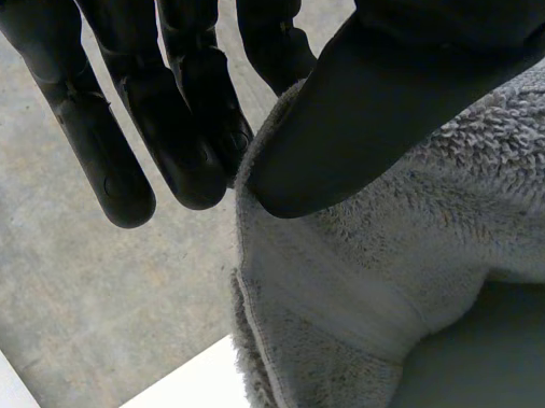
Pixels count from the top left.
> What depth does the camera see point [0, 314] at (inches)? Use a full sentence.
The distance between the lens and point [0, 314] is 24.7 in.
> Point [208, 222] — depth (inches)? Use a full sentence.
Point [208, 222] has a depth from the camera of 27.5 in.
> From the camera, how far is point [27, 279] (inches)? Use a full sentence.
The picture puts point [27, 279] at a depth of 25.1 in.
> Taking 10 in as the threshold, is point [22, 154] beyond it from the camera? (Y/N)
Y
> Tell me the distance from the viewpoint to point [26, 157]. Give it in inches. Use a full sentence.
In this image, the depth of point [26, 157] is roughly 25.3 in.
